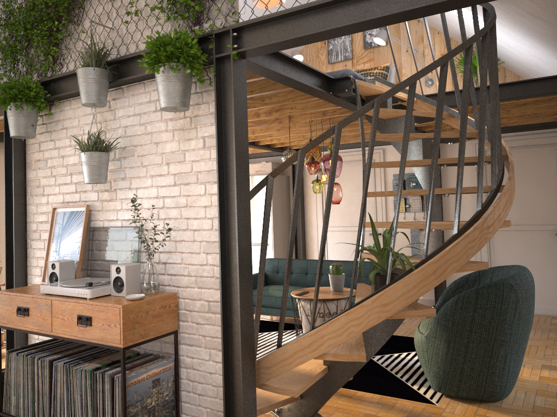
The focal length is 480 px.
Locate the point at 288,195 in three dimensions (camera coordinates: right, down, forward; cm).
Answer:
(16, 13, 804)

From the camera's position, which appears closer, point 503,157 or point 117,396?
point 117,396

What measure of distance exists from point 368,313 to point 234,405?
934mm

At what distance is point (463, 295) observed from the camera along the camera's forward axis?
345cm

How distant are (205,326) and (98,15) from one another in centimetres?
233

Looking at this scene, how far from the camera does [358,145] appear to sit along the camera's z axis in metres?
7.37

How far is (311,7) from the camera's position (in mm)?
2471

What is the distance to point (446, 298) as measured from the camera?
4.18m

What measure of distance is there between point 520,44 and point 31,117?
434 centimetres

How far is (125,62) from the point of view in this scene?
10.7 ft

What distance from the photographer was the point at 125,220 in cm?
330

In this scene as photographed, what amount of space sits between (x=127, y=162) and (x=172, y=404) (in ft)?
5.24

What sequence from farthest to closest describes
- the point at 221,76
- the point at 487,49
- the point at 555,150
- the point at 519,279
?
the point at 555,150
the point at 519,279
the point at 487,49
the point at 221,76

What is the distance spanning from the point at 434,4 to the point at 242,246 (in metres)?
1.56

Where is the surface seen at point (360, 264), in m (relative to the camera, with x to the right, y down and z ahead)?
(0.46, 0.43, 2.71)

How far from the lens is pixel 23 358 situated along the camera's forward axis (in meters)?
3.15

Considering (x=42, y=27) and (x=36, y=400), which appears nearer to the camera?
(x=36, y=400)

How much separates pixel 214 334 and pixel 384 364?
219cm

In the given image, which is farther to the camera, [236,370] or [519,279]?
[519,279]

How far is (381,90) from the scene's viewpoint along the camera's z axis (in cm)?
413

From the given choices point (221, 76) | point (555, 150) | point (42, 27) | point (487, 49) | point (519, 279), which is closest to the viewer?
point (221, 76)

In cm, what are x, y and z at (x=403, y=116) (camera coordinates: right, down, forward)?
(105, -60, 405)

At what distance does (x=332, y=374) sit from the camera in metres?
3.12
